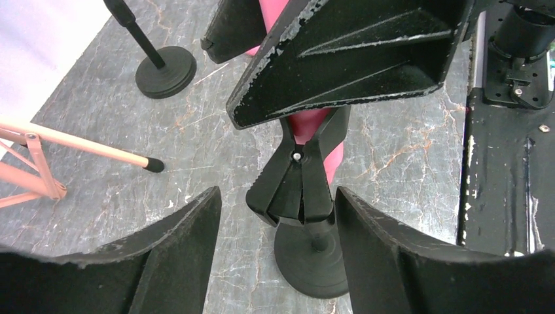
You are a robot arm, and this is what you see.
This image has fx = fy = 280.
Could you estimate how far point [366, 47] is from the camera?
9.3 cm
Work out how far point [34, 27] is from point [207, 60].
32.8 cm
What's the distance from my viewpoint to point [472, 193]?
32.2 cm
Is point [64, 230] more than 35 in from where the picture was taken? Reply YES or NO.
NO
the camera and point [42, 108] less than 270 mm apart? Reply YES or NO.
NO
